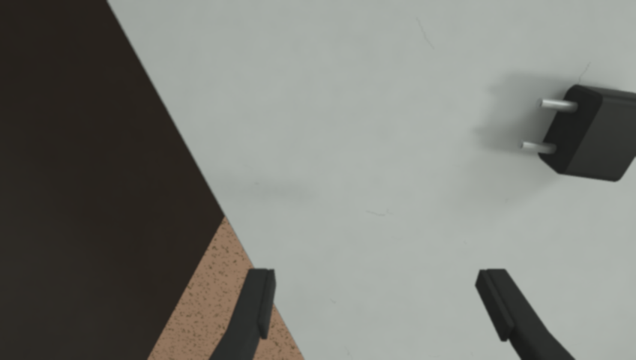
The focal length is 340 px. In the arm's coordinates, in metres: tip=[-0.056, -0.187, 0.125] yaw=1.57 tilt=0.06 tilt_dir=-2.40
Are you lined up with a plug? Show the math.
Plug: at (589, 133)
Going straight down, the gripper lands at: (367, 202)
Gap right in the image ~ 0.085 m
Gap up in the image ~ 0.049 m
Image right, in the arm's axes = (cos(yaw), sin(yaw)) = (cos(1.57), sin(1.57)) = (0.001, 1.000)
Image up, in the arm's axes = (-sin(yaw), cos(yaw)) = (-1.000, 0.001)
Move = gap right * image right + gap up * image up = 0.085 * (0.001, 1.000) + 0.049 * (-1.000, 0.001) = (-0.049, 0.085) m
New position = tip + move = (-0.056, -0.187) + (-0.049, 0.085) = (-0.105, -0.102) m
Distance to move = sqrt((-0.049)**2 + 0.085**2) = 0.098 m
Lined up (within 0.02 m)? 0.098 >= 0.02, so no
